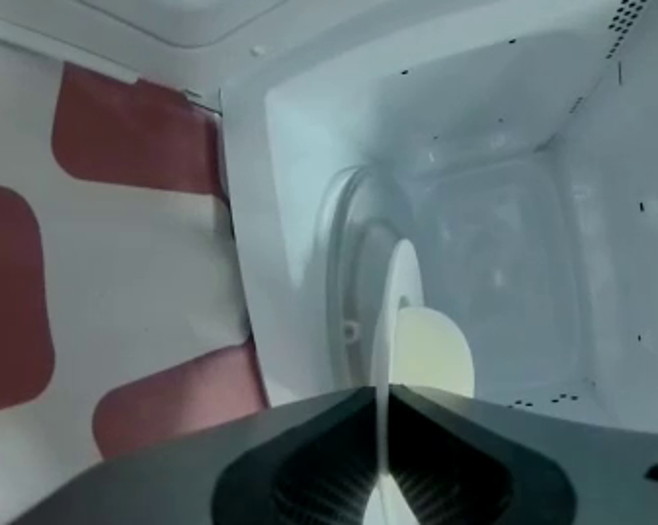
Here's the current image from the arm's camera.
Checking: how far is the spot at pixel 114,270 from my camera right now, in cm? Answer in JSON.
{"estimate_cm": 10.1}
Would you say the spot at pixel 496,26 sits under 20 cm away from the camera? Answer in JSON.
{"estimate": true}
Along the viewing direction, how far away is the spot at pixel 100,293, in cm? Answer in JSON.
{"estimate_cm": 9.5}
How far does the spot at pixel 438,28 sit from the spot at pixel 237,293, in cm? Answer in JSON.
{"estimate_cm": 14.9}
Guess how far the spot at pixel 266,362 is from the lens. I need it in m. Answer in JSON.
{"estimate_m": 0.126}
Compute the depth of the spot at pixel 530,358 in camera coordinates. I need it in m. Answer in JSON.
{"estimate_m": 0.285}
